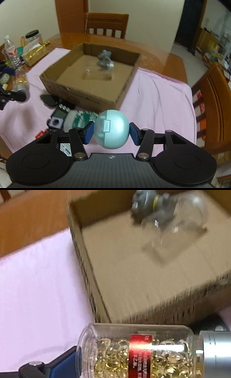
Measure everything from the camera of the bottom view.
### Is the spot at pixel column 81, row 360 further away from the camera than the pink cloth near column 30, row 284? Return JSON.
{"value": false}

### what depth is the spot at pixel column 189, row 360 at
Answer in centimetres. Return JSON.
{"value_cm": 11.1}

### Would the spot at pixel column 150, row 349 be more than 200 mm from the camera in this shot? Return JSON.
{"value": false}

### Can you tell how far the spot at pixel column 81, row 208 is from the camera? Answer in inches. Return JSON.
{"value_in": 15.3}

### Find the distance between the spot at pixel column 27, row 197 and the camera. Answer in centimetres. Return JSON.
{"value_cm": 56.6}

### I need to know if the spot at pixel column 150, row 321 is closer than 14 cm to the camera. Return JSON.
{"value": false}

